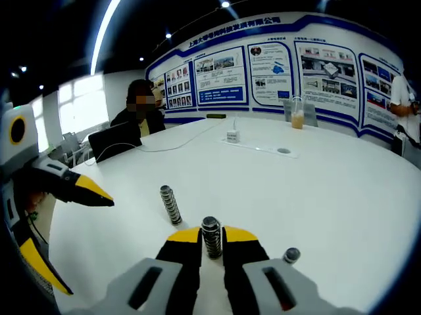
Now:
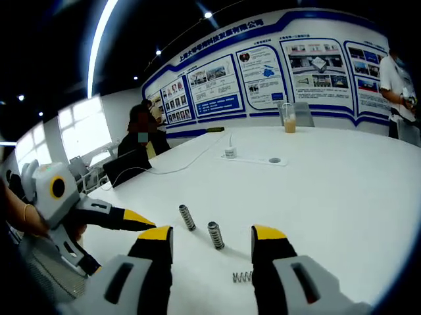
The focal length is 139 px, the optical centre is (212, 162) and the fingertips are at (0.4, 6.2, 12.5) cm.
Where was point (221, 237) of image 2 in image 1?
[220, 242]
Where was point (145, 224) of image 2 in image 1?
[100, 196]
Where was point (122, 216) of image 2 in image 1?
[75, 181]
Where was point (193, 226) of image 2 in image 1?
[179, 218]
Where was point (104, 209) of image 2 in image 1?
[58, 171]
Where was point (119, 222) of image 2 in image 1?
[71, 190]
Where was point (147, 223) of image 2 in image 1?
[102, 195]
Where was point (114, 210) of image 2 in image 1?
[68, 174]
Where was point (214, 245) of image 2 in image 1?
[208, 252]
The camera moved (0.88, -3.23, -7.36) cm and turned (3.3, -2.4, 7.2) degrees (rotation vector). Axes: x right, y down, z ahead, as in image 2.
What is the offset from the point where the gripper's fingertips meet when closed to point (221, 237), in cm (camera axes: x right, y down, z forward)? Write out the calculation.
In image 1: (220, 242)
Lens distortion: large, but it has little effect on this depth
With the camera's turn undone = (220, 242) rotated by (-3.3, 2.4, -7.2) degrees = (237, 251)
Shift in x = 237 - 221 = 16 px
Pixels from centre = 237 - 212 = 25 px
Depth = (focal length × move right - pixels from centre × move ahead) / shift = (139 × 0.88 - 25 × (-7.36)) / 16 = (122.32 - (-184)) / 16 = 306.32 / 16 = 19.1 cm
Right of the camera ≈ 1.3 cm
Down from the camera ≈ 11.6 cm
Offset = (right, down, depth) - fingertips = (1.3, 11.6, 19.1) - (0.4, 6.2, 12.5) = (0.9, 5.4, 6.6) cm
Between the fingers? no
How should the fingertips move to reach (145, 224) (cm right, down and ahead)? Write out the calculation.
In image 1: (100, 196)
Lens distortion: too large to triangulate
Depth by eye ≈ 15.6 cm
Right of the camera ≈ -9.1 cm
Down from the camera ≈ 8.3 cm
Offset = (right, down, depth) - fingertips = (-9.1, 8.3, 15.6) - (0.4, 6.2, 12.5) = (-9.5, 2.1, 3.1) cm
Between the fingers? no
